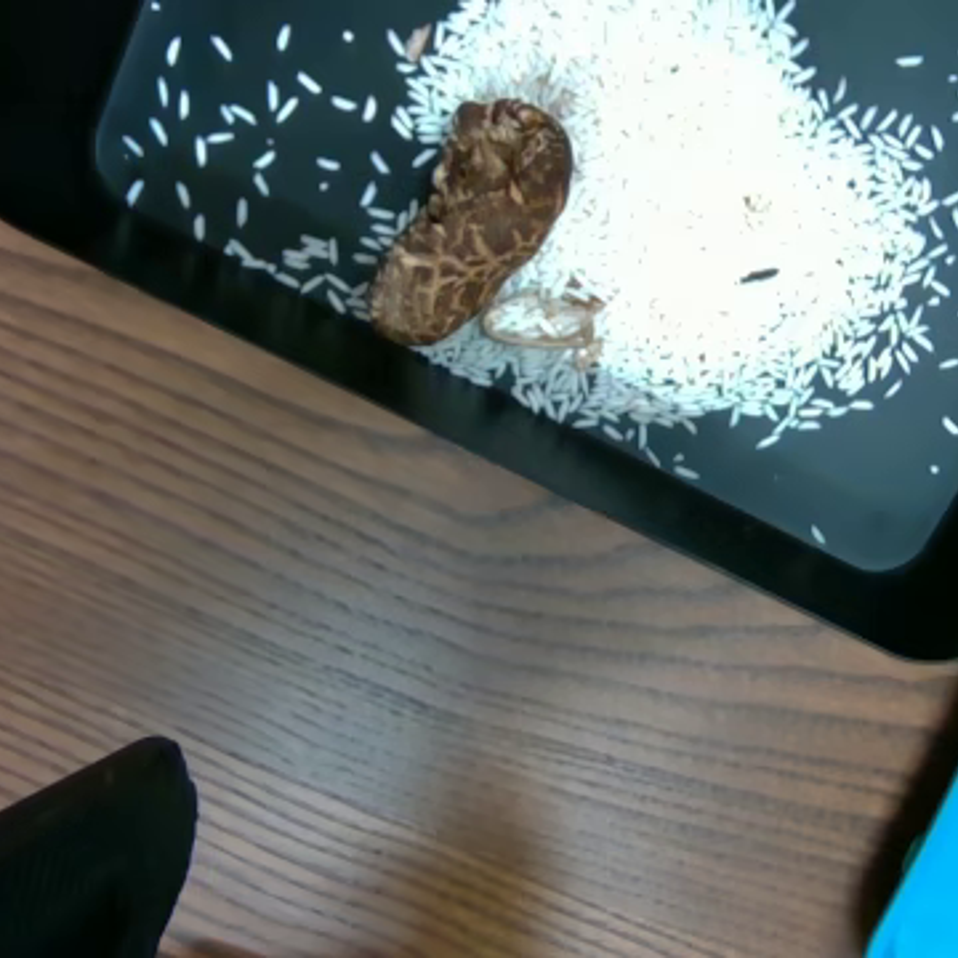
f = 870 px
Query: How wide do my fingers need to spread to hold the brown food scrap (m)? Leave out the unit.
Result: 0.027
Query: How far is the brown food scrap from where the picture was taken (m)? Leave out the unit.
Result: 0.200
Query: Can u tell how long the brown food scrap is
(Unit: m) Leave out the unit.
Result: 0.061
